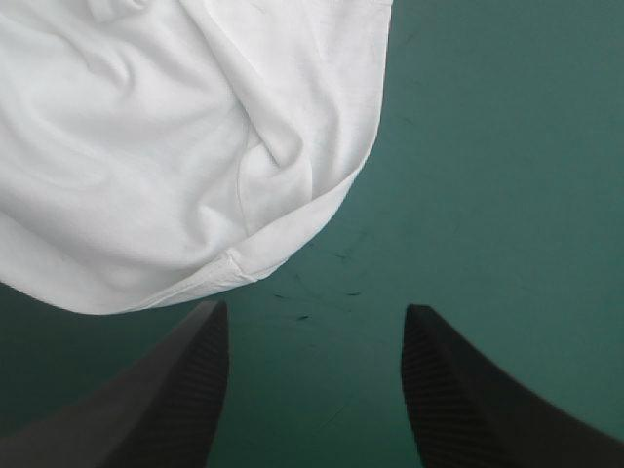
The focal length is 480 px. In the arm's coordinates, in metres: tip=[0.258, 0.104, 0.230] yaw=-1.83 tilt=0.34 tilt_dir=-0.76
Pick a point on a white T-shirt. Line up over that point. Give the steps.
White T-shirt: at (185, 138)
Spot straight below the gripper: (270, 256)
Error right in the picture ≈ -0.044 m
Error up in the picture ≈ 0.060 m
Picture right, in the arm's axes = (cos(yaw), sin(yaw)) = (cos(-1.83), sin(-1.83)) = (-0.256, -0.967)
Picture up, in the arm's axes = (-sin(yaw), cos(yaw)) = (0.967, -0.256)
Move = error right × picture right + error up × picture up = -0.044 × (-0.256, -0.967) + 0.060 × (0.967, -0.256) = (0.069, 0.027) m
New position = tip + move = (0.258, 0.104) + (0.069, 0.027) = (0.327, 0.131) m
Distance to move = √(0.069² + 0.027²) = 0.074 m
Lined up before the move (within 0.02 m)? 0.074 ≥ 0.02, so no
